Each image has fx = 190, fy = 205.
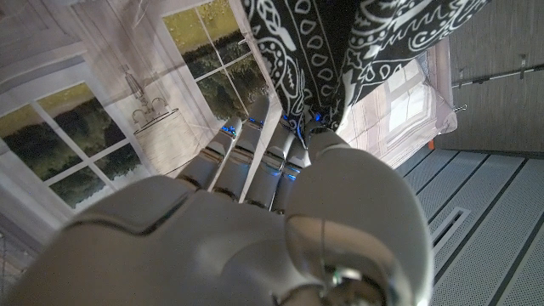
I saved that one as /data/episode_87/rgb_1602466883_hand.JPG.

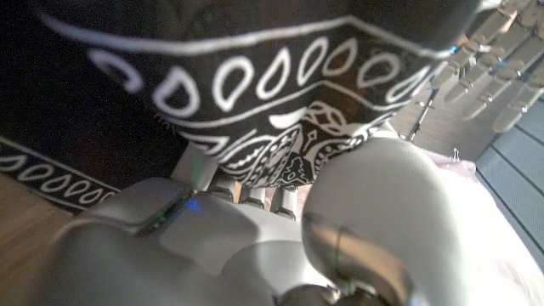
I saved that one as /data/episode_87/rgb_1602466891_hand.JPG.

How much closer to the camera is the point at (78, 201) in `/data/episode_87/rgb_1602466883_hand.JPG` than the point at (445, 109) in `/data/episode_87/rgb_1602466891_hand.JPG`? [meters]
1.170m
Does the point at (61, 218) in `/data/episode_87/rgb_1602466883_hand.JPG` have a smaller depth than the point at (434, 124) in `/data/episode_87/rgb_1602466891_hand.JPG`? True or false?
true
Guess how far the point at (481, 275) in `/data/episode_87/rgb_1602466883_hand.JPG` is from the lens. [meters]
0.995m
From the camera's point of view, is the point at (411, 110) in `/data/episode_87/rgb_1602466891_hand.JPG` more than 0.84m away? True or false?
true
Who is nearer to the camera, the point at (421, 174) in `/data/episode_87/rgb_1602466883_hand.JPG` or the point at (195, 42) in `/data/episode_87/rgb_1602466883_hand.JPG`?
the point at (195, 42) in `/data/episode_87/rgb_1602466883_hand.JPG`
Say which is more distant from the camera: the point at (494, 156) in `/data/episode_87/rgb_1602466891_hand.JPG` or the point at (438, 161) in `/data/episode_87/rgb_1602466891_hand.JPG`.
the point at (494, 156) in `/data/episode_87/rgb_1602466891_hand.JPG`
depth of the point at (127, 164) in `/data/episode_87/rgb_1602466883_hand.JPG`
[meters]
0.433m
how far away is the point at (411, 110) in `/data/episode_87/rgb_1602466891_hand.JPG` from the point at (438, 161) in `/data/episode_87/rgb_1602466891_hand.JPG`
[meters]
0.969m
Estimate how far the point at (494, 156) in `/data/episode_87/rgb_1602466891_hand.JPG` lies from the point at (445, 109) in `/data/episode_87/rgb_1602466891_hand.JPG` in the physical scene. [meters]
0.532m
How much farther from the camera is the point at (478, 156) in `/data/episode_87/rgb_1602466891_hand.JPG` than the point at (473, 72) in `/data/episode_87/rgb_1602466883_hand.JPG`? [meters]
0.241m
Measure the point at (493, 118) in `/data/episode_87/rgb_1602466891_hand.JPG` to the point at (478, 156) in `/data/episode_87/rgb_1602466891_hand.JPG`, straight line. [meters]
0.316m
